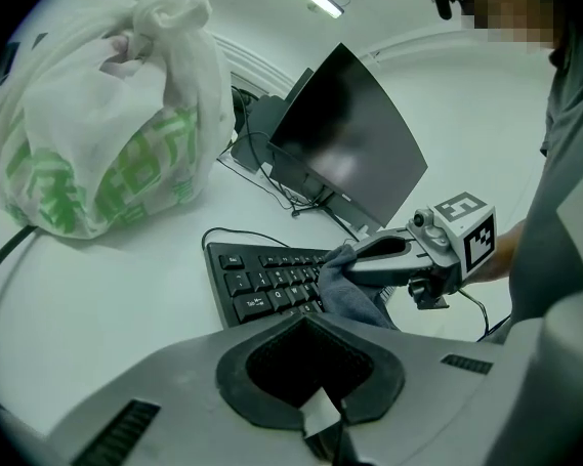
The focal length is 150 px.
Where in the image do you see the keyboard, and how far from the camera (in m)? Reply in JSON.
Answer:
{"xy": [256, 284], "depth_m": 0.117}

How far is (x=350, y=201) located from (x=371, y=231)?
0.389m

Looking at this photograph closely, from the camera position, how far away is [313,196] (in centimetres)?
60.8

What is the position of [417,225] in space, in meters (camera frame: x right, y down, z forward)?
(0.168, -0.011, 0.171)

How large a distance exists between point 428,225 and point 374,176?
407 mm

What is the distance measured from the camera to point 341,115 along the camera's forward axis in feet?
1.166

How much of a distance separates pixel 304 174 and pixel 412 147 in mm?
445

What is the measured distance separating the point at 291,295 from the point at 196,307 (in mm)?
76

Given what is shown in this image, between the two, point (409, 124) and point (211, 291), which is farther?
point (409, 124)

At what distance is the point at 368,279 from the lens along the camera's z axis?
163 mm

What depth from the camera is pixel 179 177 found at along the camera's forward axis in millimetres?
124

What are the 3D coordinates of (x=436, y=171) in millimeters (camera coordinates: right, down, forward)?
(992, -436, 774)

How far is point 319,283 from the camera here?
157 millimetres

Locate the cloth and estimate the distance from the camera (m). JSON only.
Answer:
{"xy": [352, 296], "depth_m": 0.133}

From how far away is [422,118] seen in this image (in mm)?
859

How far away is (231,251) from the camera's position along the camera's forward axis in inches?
5.14

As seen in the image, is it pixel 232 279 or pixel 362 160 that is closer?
pixel 232 279

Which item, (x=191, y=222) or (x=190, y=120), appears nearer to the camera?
(x=190, y=120)

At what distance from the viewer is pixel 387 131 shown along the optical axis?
16.07 inches
